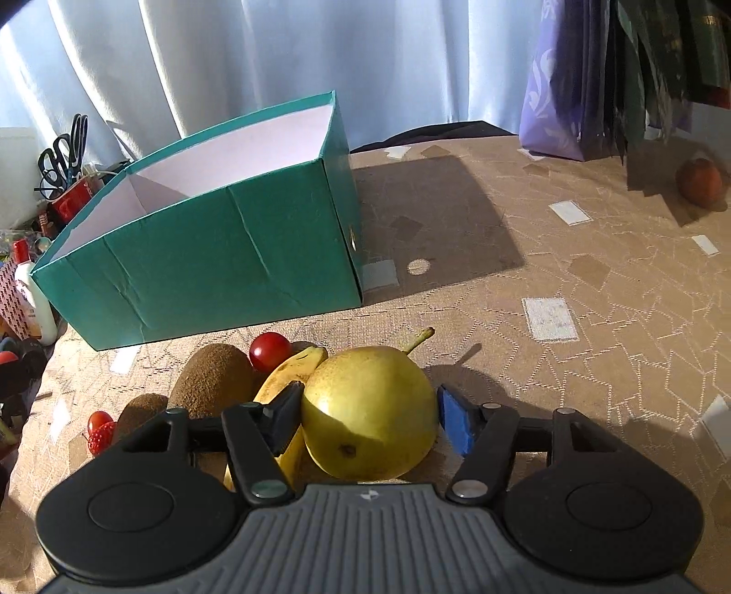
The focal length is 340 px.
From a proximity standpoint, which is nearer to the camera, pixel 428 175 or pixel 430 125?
pixel 428 175

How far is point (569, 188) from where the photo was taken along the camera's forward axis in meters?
0.305

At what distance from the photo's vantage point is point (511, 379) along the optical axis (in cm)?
18.3

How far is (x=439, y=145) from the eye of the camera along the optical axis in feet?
1.353

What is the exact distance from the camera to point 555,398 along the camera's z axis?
0.168 meters

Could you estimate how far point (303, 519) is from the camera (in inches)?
1.91

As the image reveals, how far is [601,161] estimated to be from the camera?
0.342m

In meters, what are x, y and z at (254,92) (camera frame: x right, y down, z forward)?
(-0.183, -0.341, 0.438)

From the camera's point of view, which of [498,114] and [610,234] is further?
[498,114]

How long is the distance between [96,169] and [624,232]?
87.7cm

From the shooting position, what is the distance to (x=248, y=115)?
0.311m

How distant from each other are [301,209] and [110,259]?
0.144 m

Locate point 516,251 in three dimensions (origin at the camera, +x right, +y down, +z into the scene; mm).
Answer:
(118, -46, 253)

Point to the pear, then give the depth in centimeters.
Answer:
(370, 417), 11.1 centimeters

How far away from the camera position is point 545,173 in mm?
331

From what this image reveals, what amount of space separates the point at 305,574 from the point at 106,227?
1.357 feet

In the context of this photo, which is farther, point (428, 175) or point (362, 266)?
point (428, 175)

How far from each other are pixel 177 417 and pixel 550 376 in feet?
0.615
